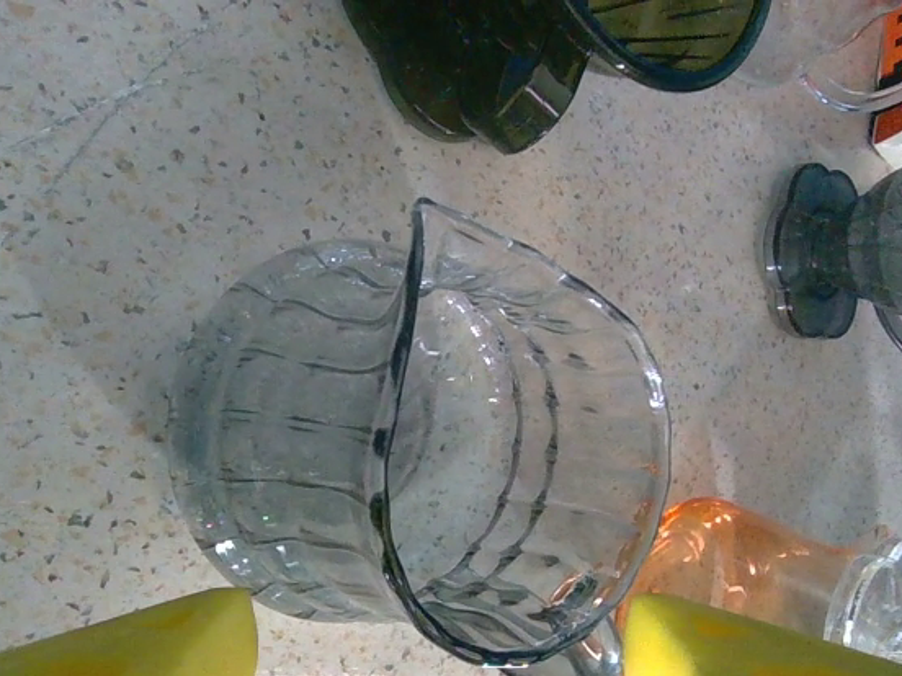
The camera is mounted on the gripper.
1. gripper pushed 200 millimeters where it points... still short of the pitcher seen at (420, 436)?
no
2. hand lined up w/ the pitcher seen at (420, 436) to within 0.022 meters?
no
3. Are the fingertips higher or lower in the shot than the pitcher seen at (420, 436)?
lower
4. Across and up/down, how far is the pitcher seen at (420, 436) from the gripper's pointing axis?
left by 7 millimeters / down by 41 millimeters
